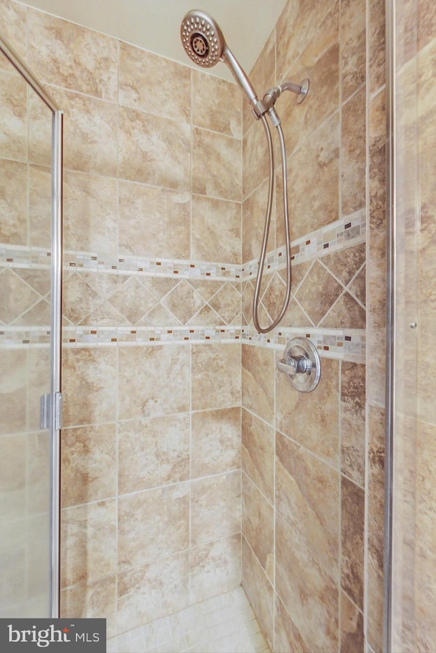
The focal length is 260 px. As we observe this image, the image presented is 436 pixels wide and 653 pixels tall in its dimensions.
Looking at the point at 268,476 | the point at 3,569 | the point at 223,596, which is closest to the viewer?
the point at 3,569

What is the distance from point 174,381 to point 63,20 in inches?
53.5

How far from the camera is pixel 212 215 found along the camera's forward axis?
113 centimetres

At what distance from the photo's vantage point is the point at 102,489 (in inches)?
38.7

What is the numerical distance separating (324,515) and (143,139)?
1.40m

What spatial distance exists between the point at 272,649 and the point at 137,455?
824mm

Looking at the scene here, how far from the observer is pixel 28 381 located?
0.72 metres

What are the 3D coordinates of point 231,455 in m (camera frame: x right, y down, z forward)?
(0.06, 0.58, 1.18)

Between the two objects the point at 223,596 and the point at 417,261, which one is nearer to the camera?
the point at 417,261

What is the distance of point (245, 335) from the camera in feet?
3.77

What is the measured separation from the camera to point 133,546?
3.34 feet

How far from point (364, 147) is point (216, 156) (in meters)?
0.72

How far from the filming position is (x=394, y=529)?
1.19 feet

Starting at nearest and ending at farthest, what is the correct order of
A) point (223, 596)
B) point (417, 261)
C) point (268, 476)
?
1. point (417, 261)
2. point (268, 476)
3. point (223, 596)

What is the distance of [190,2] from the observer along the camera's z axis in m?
0.87

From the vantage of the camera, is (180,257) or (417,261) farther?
(180,257)

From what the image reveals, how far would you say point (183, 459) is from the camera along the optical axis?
3.60ft

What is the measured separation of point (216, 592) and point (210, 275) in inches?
54.2

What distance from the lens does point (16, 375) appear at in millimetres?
688

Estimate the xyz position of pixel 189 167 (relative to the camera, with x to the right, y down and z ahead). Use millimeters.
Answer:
(-120, -661, 1094)

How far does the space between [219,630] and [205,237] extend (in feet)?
5.14

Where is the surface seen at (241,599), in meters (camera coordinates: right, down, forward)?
(0.10, 1.17, 1.13)

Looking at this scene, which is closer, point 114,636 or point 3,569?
point 3,569
